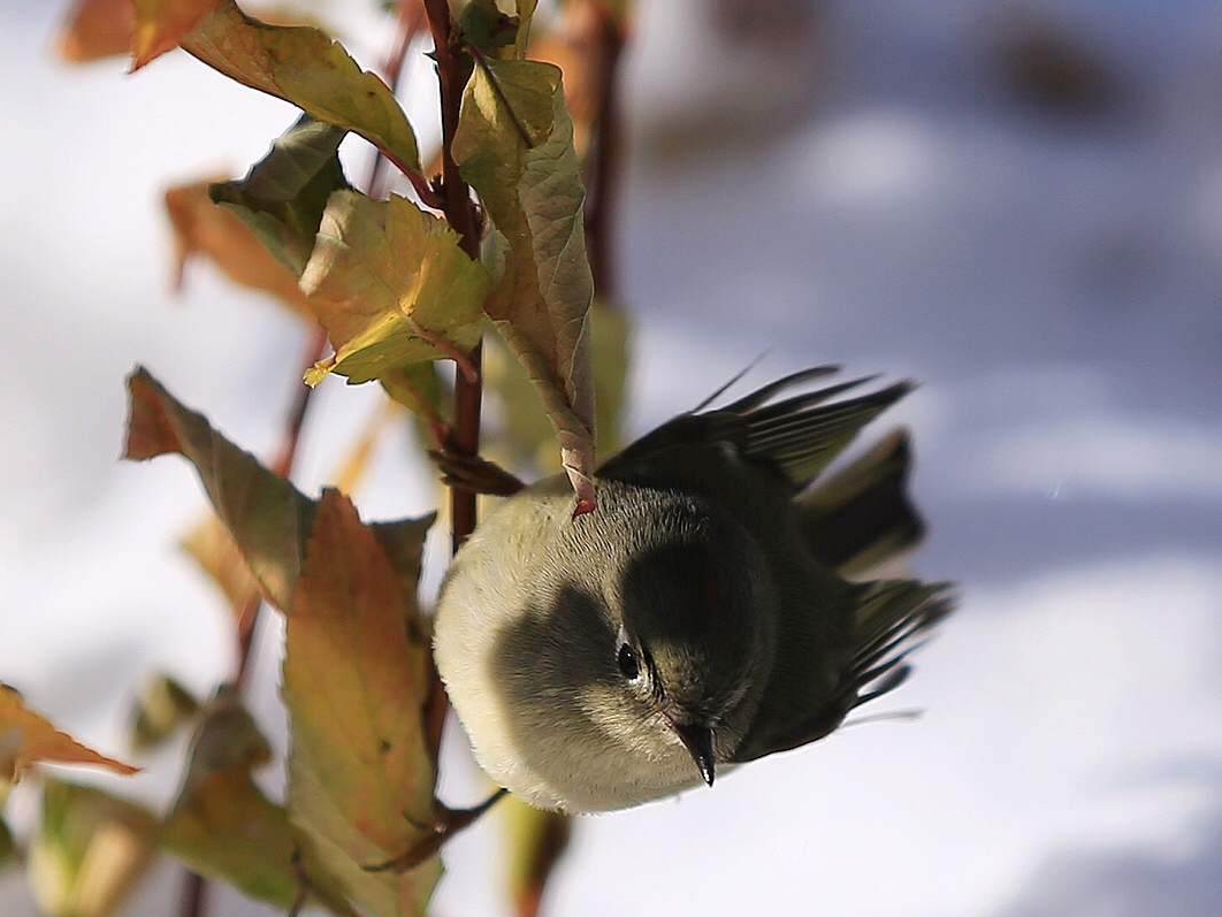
**Question:** depth of the small bird
Measure in mm. A rough figure will do. Format: JSON
**Answer:** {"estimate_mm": 319}

**Question:** Before I do anything, I need to know how wide the small bird is. Measure in mm. A rough figure will do. Format: JSON
**Answer:** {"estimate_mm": 44}

